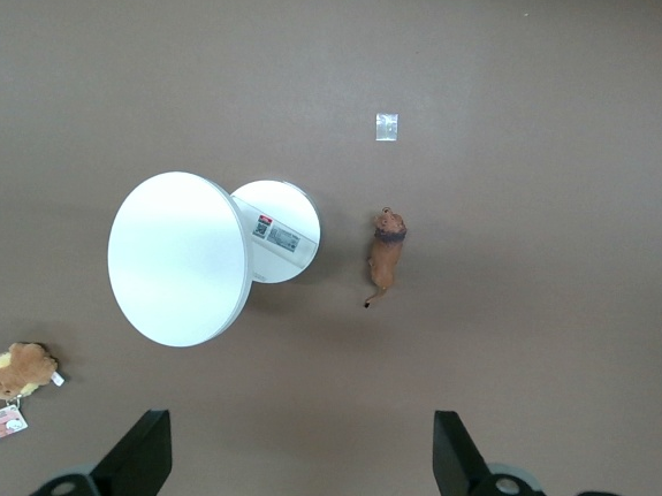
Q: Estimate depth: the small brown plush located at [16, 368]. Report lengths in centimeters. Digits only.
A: 54.1
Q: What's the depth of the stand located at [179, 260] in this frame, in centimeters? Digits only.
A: 29.0
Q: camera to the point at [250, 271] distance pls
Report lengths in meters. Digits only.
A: 0.287
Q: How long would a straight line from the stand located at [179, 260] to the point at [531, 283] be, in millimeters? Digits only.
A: 430
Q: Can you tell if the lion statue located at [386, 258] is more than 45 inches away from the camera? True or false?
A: false
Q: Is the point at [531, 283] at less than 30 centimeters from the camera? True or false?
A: false
